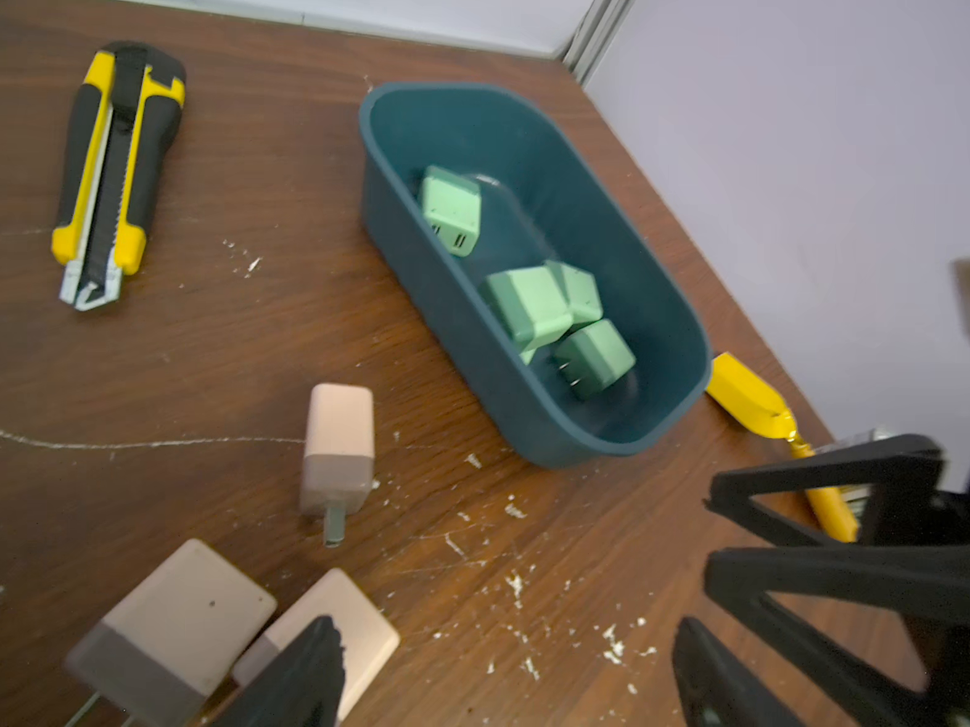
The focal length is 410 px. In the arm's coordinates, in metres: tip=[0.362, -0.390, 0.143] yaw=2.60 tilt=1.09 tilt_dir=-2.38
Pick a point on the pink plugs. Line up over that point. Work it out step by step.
Pink plugs: at (172, 628)
Going straight down, the gripper lands at: (396, 642)
Error right in the picture ≈ -0.076 m
Error up in the picture ≈ 0.002 m
Picture right, in the arm's axes = (cos(yaw), sin(yaw)) = (cos(2.60), sin(2.60)) = (-0.857, 0.516)
Picture up, in the arm's axes = (-sin(yaw), cos(yaw)) = (-0.516, -0.857)
Move = error right × picture right + error up × picture up = -0.076 × (-0.857, 0.516) + 0.002 × (-0.516, -0.857) = (0.064, -0.041) m
Goal = tip + move = (0.362, -0.390) + (0.064, -0.041) = (0.426, -0.431) m
Length of the move = √(0.064² + (-0.041)²) = 0.076 m
Already lined up (within 0.02 m)? 0.076 ≥ 0.02, so no
